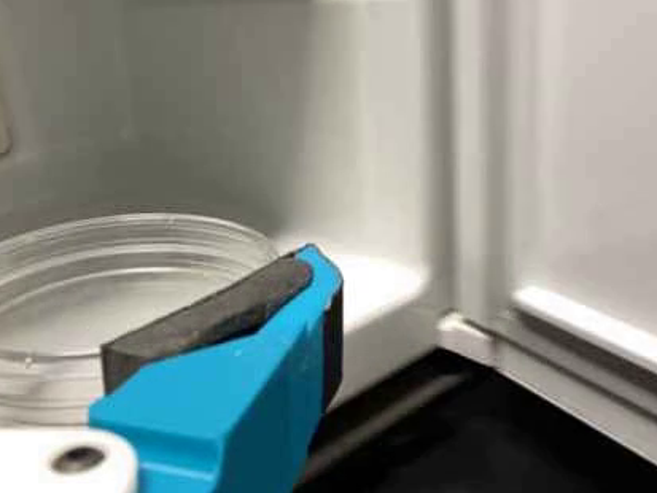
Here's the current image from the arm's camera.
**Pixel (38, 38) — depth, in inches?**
The depth of pixel (38, 38) is 16.4 inches.

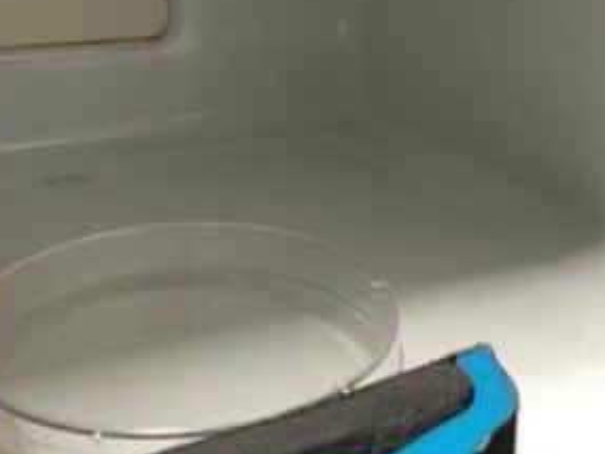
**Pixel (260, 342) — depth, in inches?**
The depth of pixel (260, 342) is 9.1 inches.

